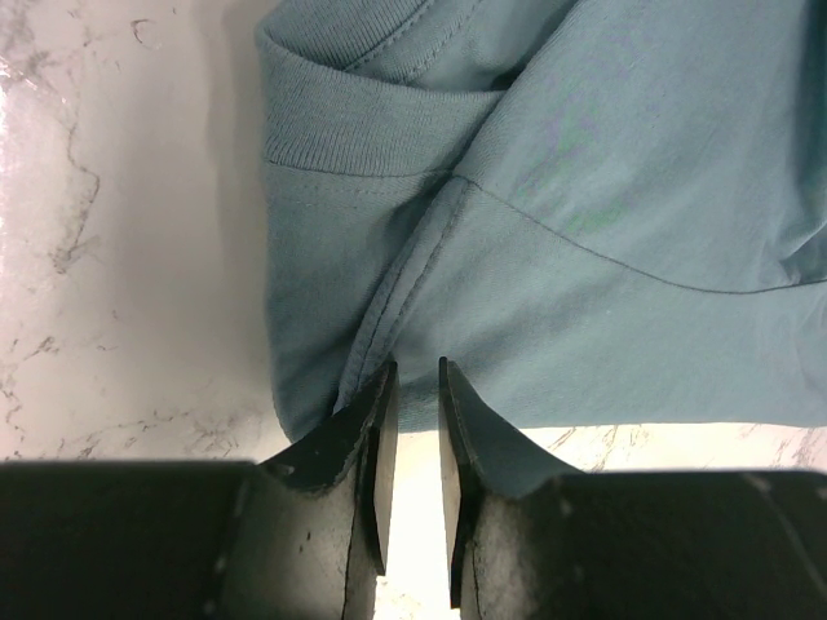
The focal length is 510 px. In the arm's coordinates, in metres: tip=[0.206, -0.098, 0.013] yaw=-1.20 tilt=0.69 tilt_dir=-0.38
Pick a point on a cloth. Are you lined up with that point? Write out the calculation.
Cloth: at (564, 196)
Going straight down, the gripper lands at: (399, 361)
Gap right in the image ≈ 0.059 m
Gap up in the image ≈ 0.046 m
Image right, in the arm's axes = (cos(yaw), sin(yaw)) = (cos(-1.20), sin(-1.20)) = (0.362, -0.932)
Image up, in the arm's axes = (-sin(yaw), cos(yaw)) = (0.932, 0.362)
Move = gap right × image right + gap up × image up = 0.059 × (0.362, -0.932) + 0.046 × (0.932, 0.362) = (0.064, -0.038) m
Goal = tip + move = (0.206, -0.098) + (0.064, -0.038) = (0.270, -0.136) m
Length of the move = √(0.064² + (-0.038)²) = 0.074 m
Lined up (within 0.02 m)? 0.074 ≥ 0.02, so no
